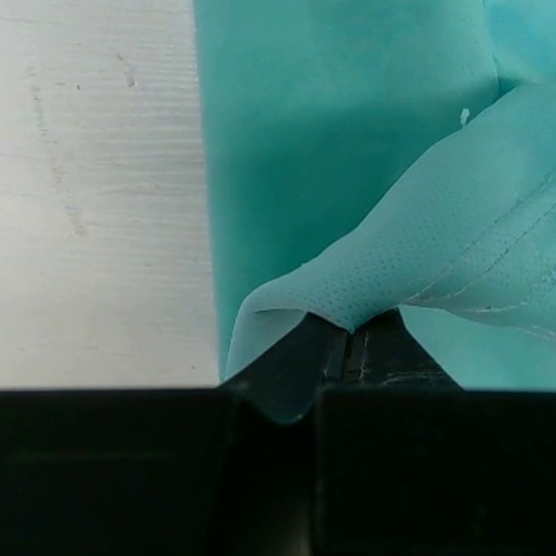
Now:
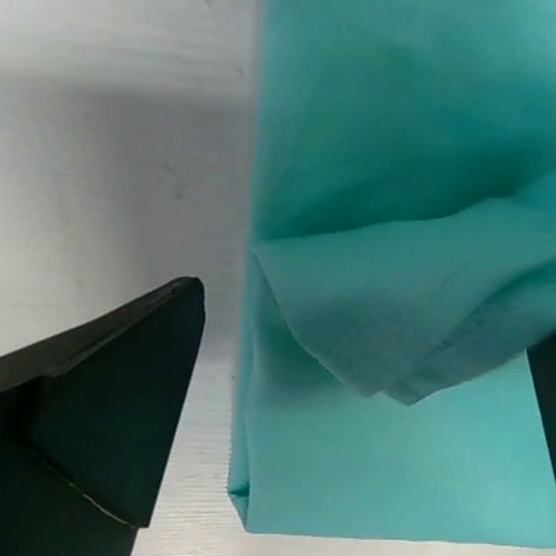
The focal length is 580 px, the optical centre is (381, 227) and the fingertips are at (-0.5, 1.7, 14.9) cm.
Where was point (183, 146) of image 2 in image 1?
[130, 37]
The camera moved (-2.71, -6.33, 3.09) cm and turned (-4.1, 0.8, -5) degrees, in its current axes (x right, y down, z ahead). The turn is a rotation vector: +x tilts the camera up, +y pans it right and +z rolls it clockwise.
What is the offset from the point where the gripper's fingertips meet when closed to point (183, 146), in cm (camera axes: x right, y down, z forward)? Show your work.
Same point in image 1: (130, 37)
Lens distortion: small
With the camera's turn undone = (130, 37) rotated by (4.1, -0.8, 5) degrees = (133, -34)
Disparity in y = -34 - 146 = -180 px
Pixels from centre = -34 - 227 = -261 px
Depth = (focal length * move down - pixels from centre * move ahead) / disparity = (580 * (-6.33) - (-261) * 3.09) / (-180) = (-3671.4 - (-806.49)) / (-180) = -2864.91 / (-180) = 15.9 cm
Right of the camera = (x - centre x) * depth / focal length = (183 - 381) * 15.9 / 580 = -5.4 cm
Down from the camera = (y - centre y) * depth / focal length = (146 - 227) * 15.9 / 580 = -2.2 cm
From the fingertips = (right, down, depth) - fingertips = (-5.4, -2.2, 15.9) - (-0.5, 1.7, 14.9) = (-4.9, -3.9, 1.0) cm
Between the fingers? no
